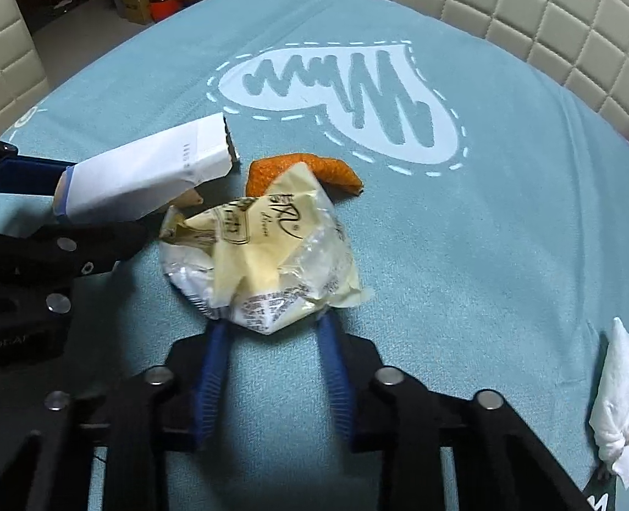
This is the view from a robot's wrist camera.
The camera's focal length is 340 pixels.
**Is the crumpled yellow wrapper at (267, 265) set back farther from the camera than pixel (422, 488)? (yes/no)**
Yes

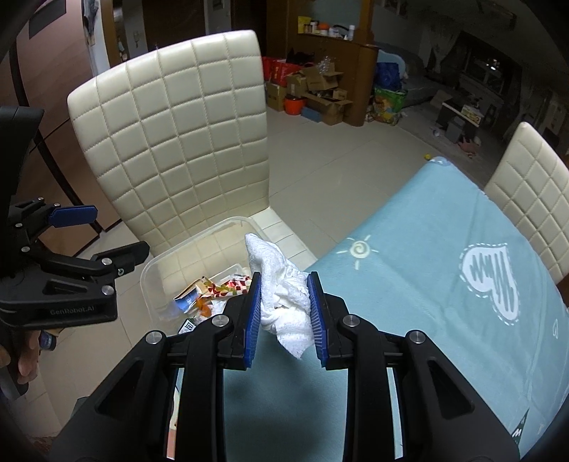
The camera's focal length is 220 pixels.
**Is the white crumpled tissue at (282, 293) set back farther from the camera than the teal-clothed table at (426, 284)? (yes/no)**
No

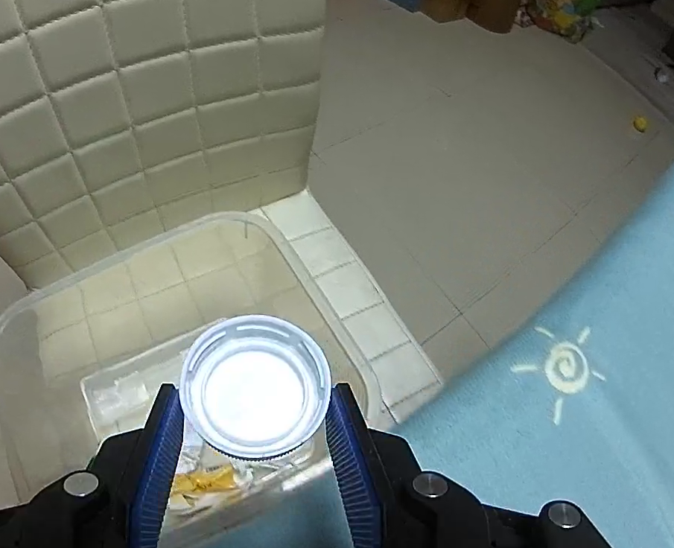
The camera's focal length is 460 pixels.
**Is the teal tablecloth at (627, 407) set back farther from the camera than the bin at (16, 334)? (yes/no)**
No

